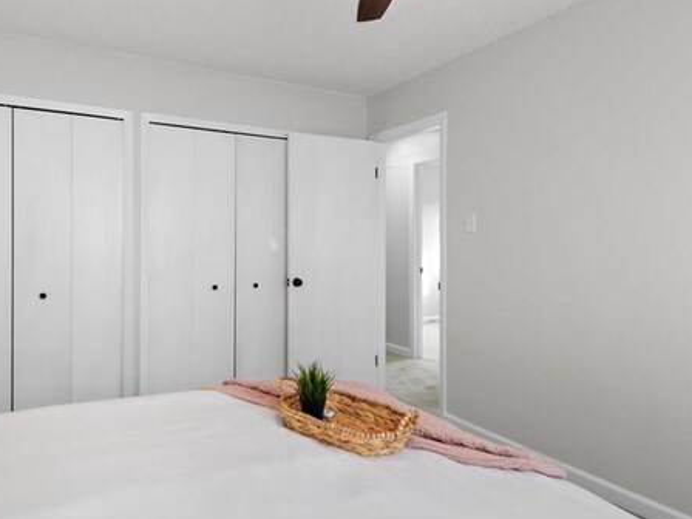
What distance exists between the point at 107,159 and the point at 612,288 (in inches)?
119

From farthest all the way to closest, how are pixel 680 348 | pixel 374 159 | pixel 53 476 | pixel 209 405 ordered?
pixel 374 159 > pixel 680 348 > pixel 209 405 > pixel 53 476

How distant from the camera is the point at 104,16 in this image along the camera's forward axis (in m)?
2.71

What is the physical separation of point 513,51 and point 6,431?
3064 mm

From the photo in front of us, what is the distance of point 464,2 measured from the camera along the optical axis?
260 centimetres

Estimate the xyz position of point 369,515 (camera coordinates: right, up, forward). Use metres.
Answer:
(0.05, -0.56, 1.13)

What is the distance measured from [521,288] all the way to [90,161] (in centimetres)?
277

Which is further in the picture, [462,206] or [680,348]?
[462,206]

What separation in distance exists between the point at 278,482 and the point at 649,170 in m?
2.13

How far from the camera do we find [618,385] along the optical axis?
2533 millimetres

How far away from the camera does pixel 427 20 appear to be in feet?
9.23

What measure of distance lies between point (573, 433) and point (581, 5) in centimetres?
222

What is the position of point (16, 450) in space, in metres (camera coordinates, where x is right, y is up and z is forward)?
(-0.95, -0.55, 1.43)

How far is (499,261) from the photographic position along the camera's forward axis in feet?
10.3

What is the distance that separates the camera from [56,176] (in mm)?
3045

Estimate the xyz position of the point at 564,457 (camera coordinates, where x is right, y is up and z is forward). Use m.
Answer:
(1.16, -1.05, 2.80)

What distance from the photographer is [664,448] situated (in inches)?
92.9

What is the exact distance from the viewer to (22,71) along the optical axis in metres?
2.97

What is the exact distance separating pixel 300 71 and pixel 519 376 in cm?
253

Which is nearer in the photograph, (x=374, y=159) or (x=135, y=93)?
(x=135, y=93)

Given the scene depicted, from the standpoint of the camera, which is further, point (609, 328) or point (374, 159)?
point (374, 159)

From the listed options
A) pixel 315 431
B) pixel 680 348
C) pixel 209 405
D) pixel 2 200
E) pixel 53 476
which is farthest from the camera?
pixel 2 200

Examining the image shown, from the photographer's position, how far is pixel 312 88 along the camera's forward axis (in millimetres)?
4048
